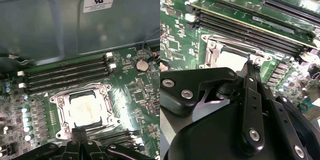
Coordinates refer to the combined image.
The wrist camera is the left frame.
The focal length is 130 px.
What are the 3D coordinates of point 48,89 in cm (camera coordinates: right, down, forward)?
(-5.2, 1.5, 21.5)

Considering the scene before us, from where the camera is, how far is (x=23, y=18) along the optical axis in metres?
0.128

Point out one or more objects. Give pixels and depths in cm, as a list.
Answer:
- cpu cover (59, 104): 20.6 cm

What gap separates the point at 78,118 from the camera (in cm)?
20.0

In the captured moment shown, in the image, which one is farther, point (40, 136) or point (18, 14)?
point (40, 136)

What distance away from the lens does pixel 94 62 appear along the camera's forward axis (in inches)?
9.12

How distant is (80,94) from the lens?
0.212 metres

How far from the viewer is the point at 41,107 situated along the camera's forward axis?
0.207 m

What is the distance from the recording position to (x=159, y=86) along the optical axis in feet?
0.751

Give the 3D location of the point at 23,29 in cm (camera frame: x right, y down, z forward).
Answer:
(-6.3, -5.6, 14.3)

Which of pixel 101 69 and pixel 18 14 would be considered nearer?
pixel 18 14

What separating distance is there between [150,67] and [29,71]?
0.211m

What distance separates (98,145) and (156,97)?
0.162m

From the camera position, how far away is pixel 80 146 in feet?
0.349

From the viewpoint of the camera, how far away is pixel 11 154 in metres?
0.180

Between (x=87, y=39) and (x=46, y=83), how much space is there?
3.72 inches

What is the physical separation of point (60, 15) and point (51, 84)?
0.116 metres

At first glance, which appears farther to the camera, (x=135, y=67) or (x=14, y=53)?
(x=135, y=67)
